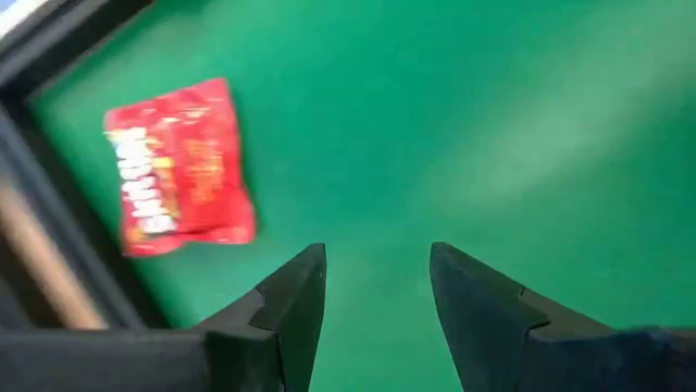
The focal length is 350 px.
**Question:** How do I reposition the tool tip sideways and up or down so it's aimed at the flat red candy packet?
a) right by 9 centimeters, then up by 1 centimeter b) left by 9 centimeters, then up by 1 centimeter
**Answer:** b

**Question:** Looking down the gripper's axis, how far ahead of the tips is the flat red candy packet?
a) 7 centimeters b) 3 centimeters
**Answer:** a

